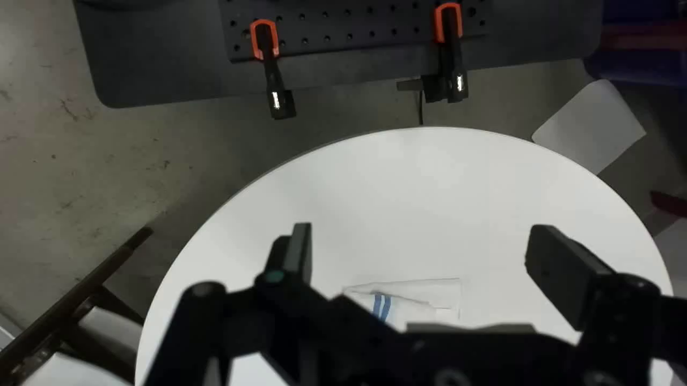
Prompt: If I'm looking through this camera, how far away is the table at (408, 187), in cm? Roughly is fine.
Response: ~58 cm

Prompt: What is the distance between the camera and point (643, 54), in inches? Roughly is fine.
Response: ~43 in

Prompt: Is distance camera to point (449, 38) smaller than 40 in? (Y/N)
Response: Y

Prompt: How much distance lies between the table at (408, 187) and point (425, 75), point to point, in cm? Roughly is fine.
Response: ~16 cm

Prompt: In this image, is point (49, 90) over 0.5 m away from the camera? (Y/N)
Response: Y

